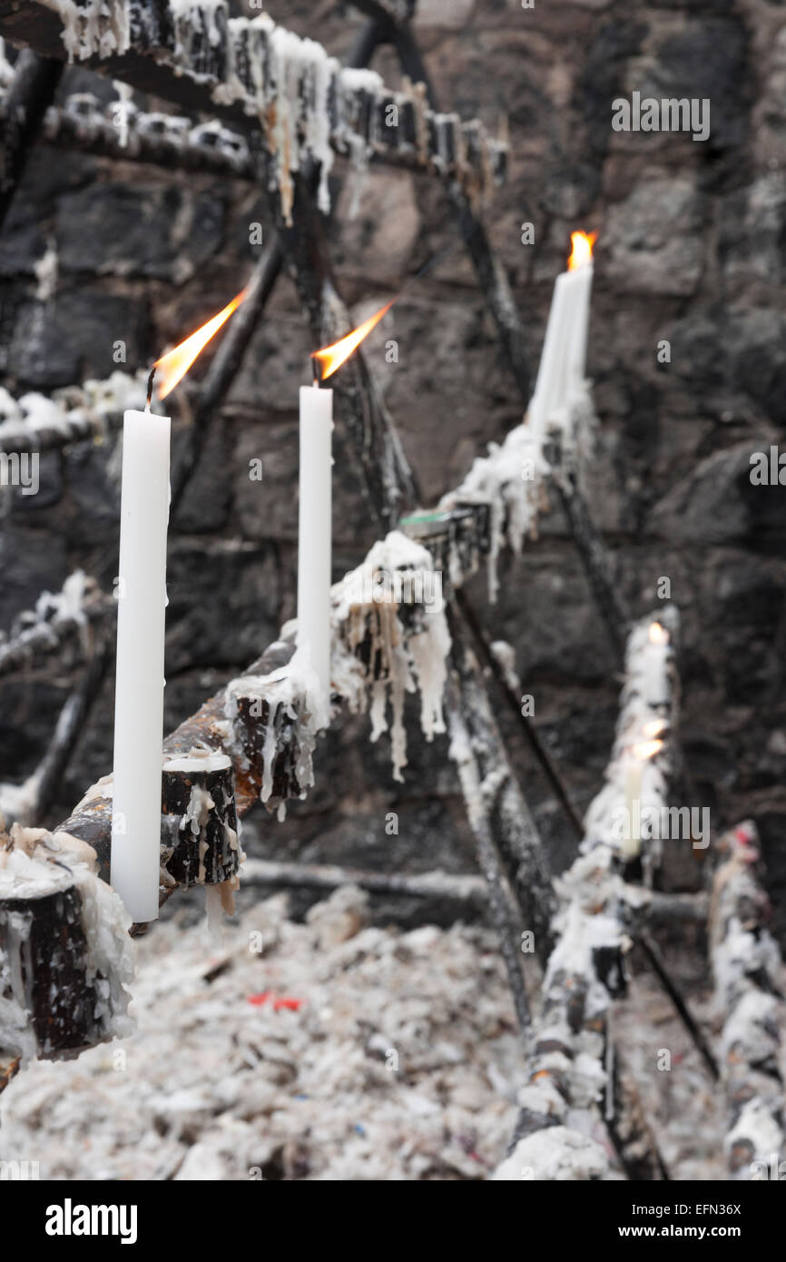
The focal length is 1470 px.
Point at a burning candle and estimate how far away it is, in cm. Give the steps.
Position in the image: (145, 637)
Edge pixels: (135, 921), (165, 355)
Size in the image = √((165 - 135)² + (921 - 355)²) = 567 px
Actual size ≈ 24.7 cm
Distance = focal length × actual size / size in the image = 1470 × 24.7 / 567 = 64.0 cm
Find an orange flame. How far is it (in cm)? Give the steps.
Position in the image: (191, 350)
Edge pixels: (158, 395), (245, 290)
Size in the image = √((245 - 158)² + (395 - 290)²) = 136 px
Actual size ≈ 6.2 cm
Distance = focal length × actual size / size in the image = 1470 × 6.2 / 136 = 67.0 cm
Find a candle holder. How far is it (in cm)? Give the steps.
Position in the image: (200, 819)
Edge pixels: (197, 751), (202, 883)
Size in the image = √((202 - 197)² + (883 - 751)²) = 132 px
Actual size ≈ 6.2 cm
Distance = focal length × actual size / size in the image = 1470 × 6.2 / 132 = 69.0 cm
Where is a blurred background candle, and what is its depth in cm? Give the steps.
Position in the image: (320, 502)
Edge pixels: (324, 695), (336, 343)
Size in the image = √((336 - 324)² + (695 - 343)²) = 352 px
Actual size ≈ 19.5 cm
Distance = focal length × actual size / size in the image = 1470 × 19.5 / 352 = 81.4 cm
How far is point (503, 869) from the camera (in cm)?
118.5
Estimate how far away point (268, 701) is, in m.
0.77
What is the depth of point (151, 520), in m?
0.62
